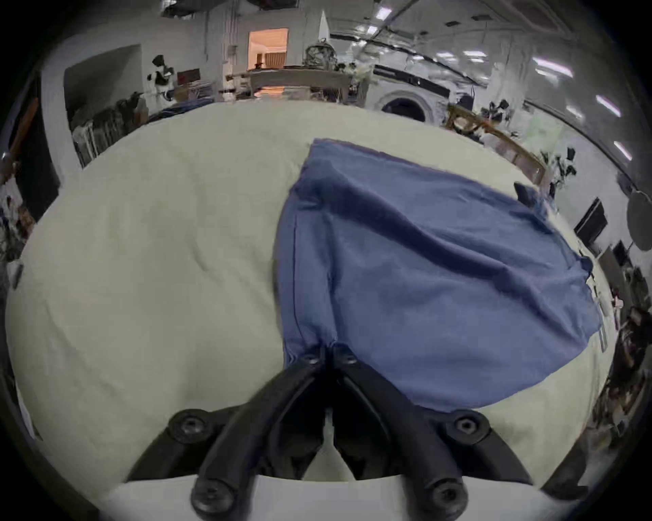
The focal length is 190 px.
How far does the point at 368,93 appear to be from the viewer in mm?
955

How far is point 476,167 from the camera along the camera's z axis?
37.6 cm

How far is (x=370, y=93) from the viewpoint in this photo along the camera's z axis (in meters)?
0.954

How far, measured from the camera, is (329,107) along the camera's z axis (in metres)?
0.552
